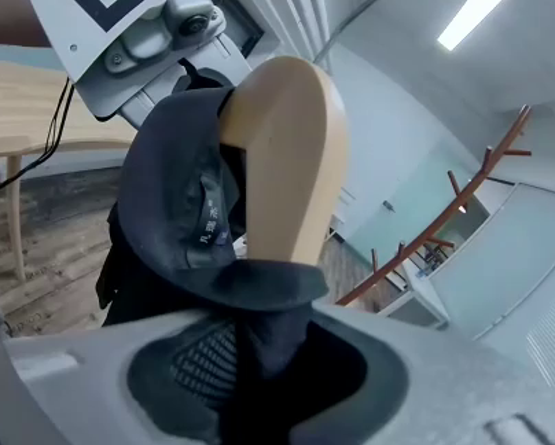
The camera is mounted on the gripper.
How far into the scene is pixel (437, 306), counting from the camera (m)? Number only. 1.737
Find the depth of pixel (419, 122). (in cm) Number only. 262.9
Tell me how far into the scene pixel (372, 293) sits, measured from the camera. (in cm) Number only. 302.7
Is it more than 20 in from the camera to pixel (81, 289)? yep
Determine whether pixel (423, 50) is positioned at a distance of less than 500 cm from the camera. yep
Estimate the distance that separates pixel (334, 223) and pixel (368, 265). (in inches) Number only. 41.5
